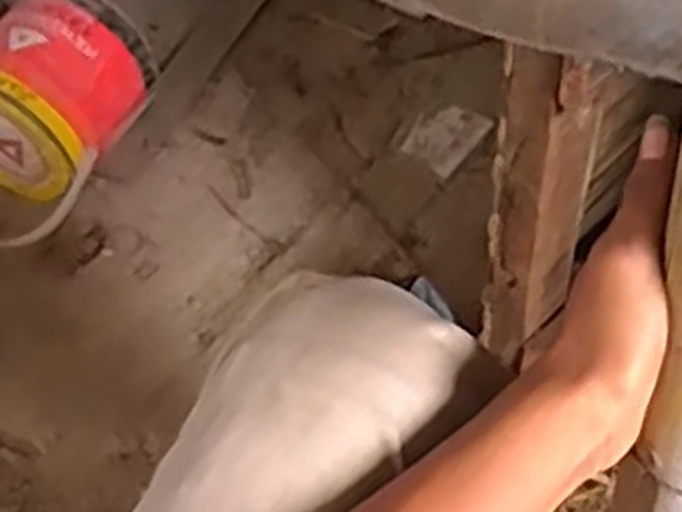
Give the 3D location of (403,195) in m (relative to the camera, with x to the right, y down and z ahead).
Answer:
(0.067, -0.059, 1.064)

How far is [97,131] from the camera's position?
3.398 ft

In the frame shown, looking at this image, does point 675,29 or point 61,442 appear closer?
point 675,29

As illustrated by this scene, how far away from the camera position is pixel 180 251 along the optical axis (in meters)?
1.037

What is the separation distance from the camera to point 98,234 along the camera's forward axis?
1.045 meters

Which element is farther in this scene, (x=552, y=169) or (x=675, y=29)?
(x=552, y=169)

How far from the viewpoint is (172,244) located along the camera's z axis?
1.045 metres

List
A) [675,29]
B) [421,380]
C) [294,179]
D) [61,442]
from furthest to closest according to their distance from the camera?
[294,179] > [61,442] > [421,380] > [675,29]

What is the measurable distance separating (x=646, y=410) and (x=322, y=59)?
2.787ft

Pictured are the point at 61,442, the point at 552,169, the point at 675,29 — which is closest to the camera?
the point at 675,29

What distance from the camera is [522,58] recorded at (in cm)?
63.3

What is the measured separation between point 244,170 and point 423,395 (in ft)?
2.391

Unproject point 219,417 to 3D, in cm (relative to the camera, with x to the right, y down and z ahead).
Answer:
(-4.6, 6.4, 39.9)

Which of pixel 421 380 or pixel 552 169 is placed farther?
pixel 552 169

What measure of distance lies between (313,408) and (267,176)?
72.8 cm

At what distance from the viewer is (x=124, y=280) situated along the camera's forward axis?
101.6cm

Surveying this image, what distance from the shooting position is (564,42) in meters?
0.332

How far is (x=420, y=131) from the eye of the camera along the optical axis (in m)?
1.125

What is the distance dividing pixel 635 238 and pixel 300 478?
154 mm

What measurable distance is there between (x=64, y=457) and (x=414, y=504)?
0.640 metres

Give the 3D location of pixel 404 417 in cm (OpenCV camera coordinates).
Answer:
(2.5, 6.2, 38.7)

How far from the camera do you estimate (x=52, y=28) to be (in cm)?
101.5

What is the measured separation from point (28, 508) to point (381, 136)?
20.46 inches
